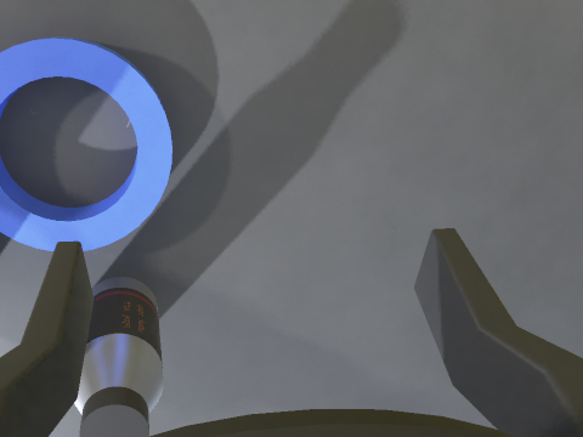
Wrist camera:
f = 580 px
> How far should the hand move laterally to line up with the point at (13,208)?
109 mm left
> Is the bottle at pixel (120,361) leftward or rightward of the gripper?
left
> How far must I translate sideways so my jaws align with the point at (327,6)?
60 mm right
